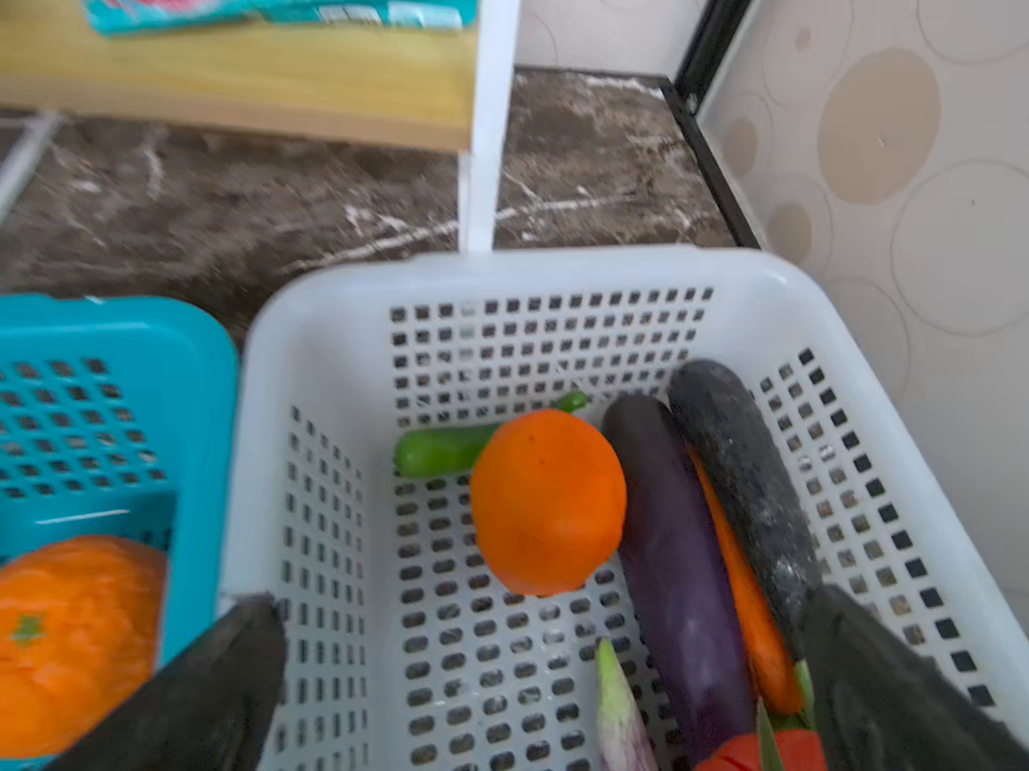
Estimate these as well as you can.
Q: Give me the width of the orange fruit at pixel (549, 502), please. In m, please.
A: 0.067 m
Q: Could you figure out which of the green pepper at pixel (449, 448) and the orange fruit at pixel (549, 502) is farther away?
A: the green pepper
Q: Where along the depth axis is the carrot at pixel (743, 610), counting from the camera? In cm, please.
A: 24.6 cm
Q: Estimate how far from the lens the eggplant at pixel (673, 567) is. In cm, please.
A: 23.9 cm
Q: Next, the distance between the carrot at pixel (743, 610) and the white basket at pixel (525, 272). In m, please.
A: 0.177 m
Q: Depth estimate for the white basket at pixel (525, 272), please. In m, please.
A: 0.241 m
